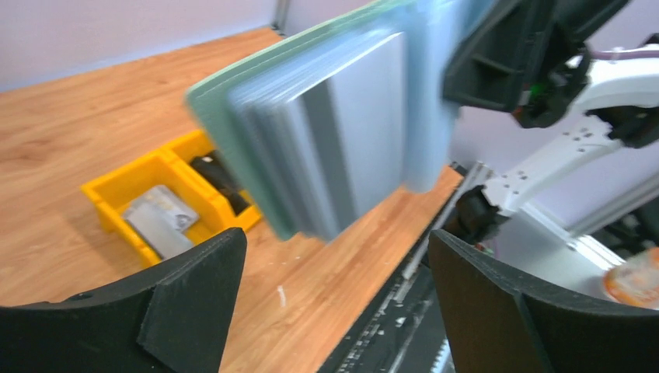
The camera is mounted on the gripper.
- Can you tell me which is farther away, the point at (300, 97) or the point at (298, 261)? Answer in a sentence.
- The point at (298, 261) is more distant.
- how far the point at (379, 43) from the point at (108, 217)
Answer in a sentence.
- I get 18.0 inches.
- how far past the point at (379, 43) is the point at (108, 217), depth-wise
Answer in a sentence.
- That's about 12.6 inches.
